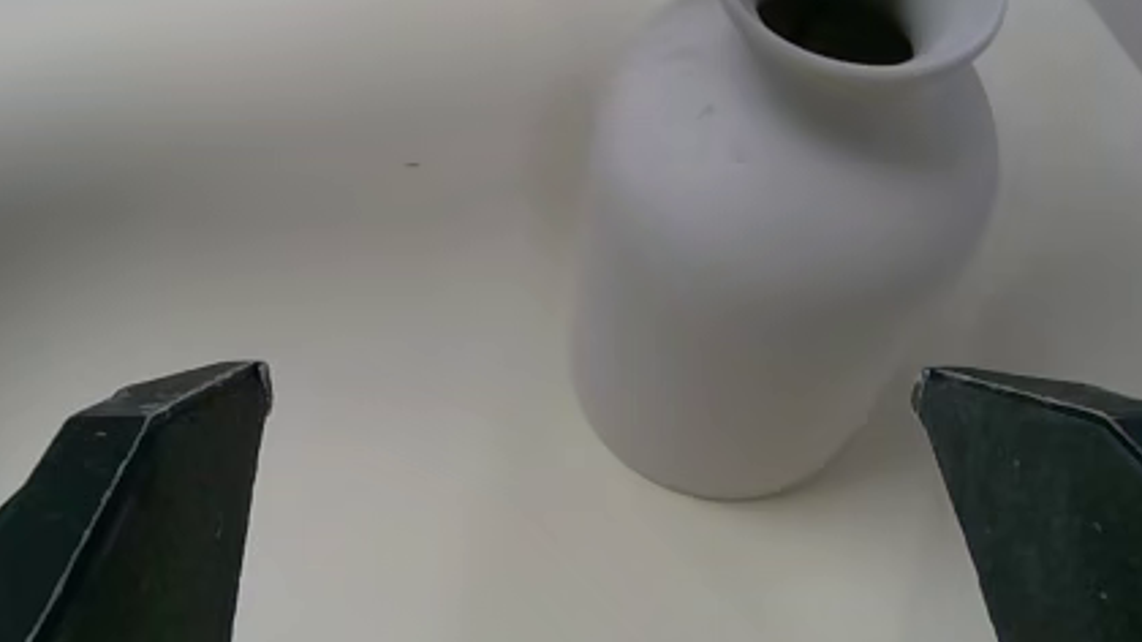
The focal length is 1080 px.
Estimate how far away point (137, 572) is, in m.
0.070
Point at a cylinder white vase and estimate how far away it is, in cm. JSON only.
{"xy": [787, 199], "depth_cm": 18.8}
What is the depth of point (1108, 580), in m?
0.075
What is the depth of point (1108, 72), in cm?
36.4
